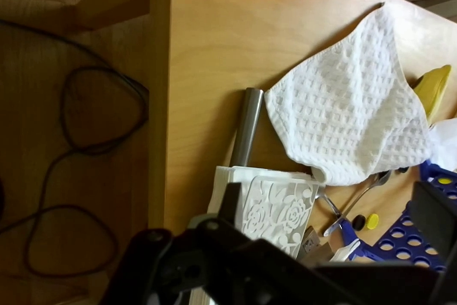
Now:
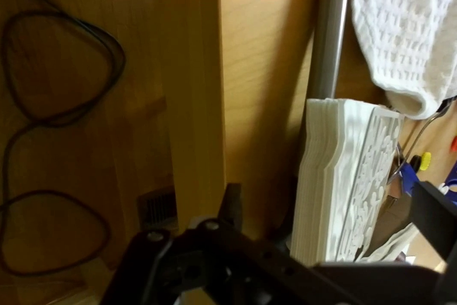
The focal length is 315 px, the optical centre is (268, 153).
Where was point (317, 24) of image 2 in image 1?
[241, 118]
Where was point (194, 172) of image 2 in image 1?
[151, 203]
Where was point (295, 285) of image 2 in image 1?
on the gripper
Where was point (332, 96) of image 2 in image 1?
[244, 164]
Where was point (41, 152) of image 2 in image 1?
[75, 173]
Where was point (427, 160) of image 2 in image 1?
[374, 220]
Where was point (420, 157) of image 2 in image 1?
[365, 217]
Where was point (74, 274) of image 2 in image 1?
[80, 282]
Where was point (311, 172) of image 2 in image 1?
[213, 212]
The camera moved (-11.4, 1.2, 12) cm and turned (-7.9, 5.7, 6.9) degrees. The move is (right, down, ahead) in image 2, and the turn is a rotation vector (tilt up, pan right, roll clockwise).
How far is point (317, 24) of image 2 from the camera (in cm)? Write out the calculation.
Same point in image 1: (241, 118)
Lens distortion: small
With the camera's turn undone = (241, 118) rotated by (7.9, -5.7, -6.9) degrees = (201, 78)
Shift in x = 201 - 317 = -116 px
Pixels from centre = 201 - 268 = -67 px
Depth = (focal length * move right - pixels from centre * move ahead) / shift = (315 * (-11.4) - (-67) * 12) / (-116) = (-3591 - (-804)) / (-116) = -2787 / (-116) = 24.0 cm
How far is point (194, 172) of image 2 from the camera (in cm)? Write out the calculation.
Same point in image 1: (151, 203)
Lens distortion: small
With the camera's turn undone = (151, 203) rotated by (7.9, -5.7, -6.9) degrees = (121, 176)
Shift in x = 121 - 194 = -73 px
Pixels from centre = 121 - 268 = -147 px
Depth = (focal length * move right - pixels from centre * move ahead) / shift = (315 * (-11.4) - (-147) * 12) / (-73) = (-3591 - (-1764)) / (-73) = -1827 / (-73) = 25.0 cm
